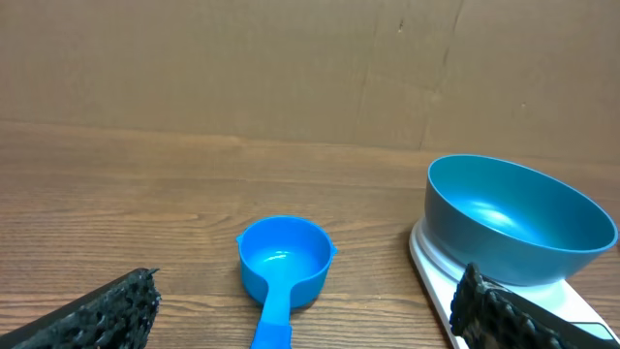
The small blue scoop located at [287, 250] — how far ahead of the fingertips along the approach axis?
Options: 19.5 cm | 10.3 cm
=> 19.5 cm
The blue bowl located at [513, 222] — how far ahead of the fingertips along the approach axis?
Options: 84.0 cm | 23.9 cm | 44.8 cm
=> 23.9 cm
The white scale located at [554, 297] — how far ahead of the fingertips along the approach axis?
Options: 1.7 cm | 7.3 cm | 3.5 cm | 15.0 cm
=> 15.0 cm
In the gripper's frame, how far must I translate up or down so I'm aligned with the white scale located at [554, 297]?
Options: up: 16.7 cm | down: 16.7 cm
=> down: 16.7 cm
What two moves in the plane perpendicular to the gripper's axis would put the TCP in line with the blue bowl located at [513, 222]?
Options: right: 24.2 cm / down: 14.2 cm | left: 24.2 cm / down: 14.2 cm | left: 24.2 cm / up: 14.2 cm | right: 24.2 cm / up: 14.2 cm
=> right: 24.2 cm / down: 14.2 cm
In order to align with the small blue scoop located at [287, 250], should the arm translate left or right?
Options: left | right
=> left
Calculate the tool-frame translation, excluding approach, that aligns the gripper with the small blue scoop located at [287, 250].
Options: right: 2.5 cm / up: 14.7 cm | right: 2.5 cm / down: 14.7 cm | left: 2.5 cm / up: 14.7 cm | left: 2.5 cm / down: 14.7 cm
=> left: 2.5 cm / down: 14.7 cm
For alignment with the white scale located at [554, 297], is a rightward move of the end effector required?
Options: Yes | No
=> Yes
